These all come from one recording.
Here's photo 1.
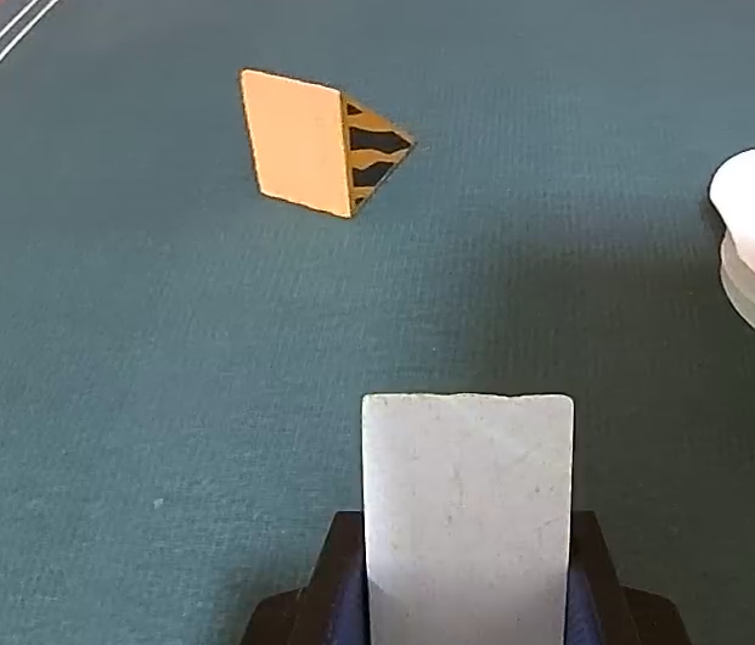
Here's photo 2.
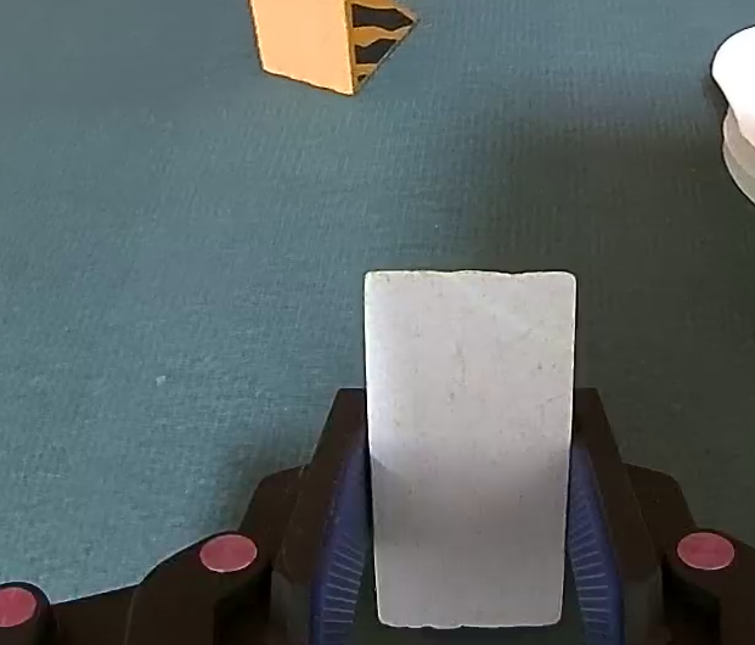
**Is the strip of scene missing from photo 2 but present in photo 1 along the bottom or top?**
Top

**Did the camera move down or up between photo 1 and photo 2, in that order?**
Down

